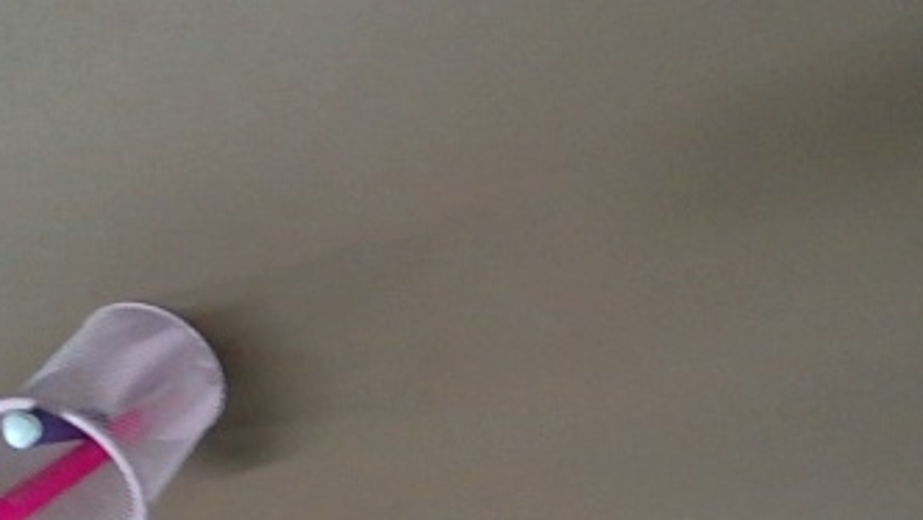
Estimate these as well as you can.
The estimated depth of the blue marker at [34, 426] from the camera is 446 millimetres.
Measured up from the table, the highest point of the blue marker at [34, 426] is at 109 millimetres.
